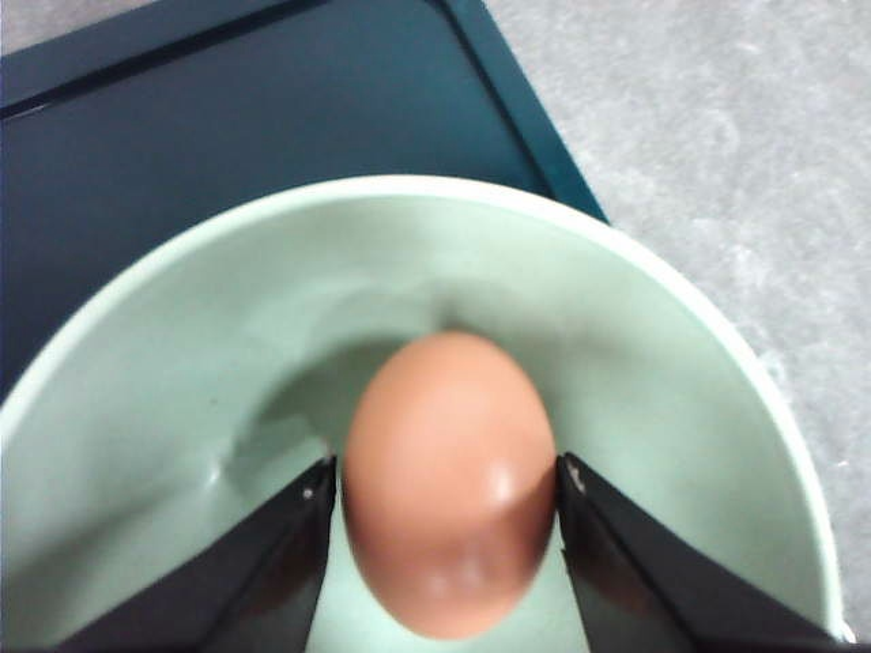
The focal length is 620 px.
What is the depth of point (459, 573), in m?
0.103
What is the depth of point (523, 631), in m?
0.143
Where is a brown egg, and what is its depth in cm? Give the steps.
Pixel: (449, 482)
Opposite edges: (343, 484), (554, 484)
Apparent size = 554 - 343 = 211 px
Actual size: about 3.9 cm
Depth = focal length * actual size / apparent size = 620 * 3.9 / 211 = 11.5 cm
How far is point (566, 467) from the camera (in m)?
0.119
